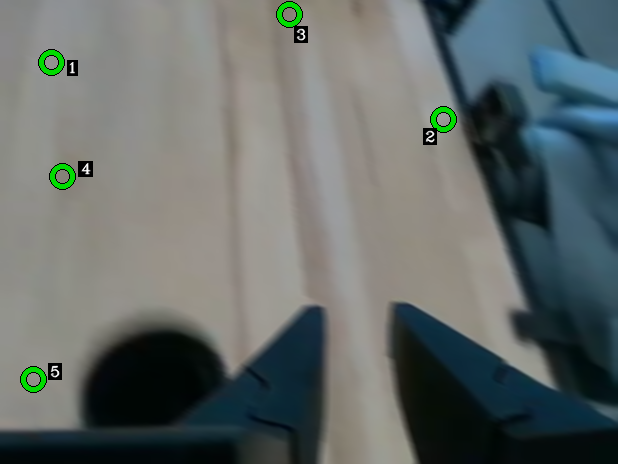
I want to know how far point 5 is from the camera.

approx. 25.1 cm

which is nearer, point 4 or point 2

point 4

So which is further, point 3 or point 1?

point 3

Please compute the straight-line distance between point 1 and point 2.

approx. 34.4 cm

